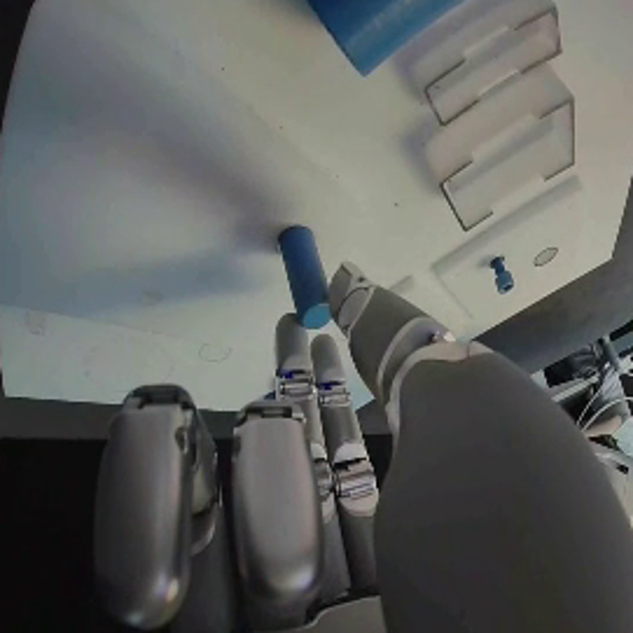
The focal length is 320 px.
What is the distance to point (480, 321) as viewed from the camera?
11.18 inches

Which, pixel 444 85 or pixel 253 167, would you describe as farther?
pixel 253 167

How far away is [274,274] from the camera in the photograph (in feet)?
0.600

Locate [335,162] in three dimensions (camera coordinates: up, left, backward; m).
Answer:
(0.054, -0.006, -0.136)

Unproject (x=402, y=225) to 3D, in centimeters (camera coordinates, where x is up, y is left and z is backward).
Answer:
(4.2, -4.7, -17.4)

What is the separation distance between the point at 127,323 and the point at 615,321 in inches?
28.57

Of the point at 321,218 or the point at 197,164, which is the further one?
the point at 321,218

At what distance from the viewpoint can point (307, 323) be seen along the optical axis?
13.5 centimetres

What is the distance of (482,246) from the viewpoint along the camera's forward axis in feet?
0.618

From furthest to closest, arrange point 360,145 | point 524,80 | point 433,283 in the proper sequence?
point 433,283
point 360,145
point 524,80

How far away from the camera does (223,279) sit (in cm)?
17.5

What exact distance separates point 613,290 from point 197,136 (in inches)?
19.29

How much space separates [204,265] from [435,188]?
0.122 meters

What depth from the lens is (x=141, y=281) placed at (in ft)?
0.517

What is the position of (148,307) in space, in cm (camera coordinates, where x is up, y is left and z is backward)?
(0.8, 9.6, -17.3)

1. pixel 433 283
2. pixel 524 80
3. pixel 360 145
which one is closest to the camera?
pixel 524 80

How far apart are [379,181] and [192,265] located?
97mm

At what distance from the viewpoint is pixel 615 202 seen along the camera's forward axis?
17.0cm

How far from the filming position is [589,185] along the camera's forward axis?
15.7 centimetres

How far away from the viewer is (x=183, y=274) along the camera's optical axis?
16.3 cm

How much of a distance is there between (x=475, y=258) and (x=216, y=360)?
194 millimetres

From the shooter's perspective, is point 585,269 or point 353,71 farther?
point 585,269

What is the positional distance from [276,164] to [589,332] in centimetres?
60.2
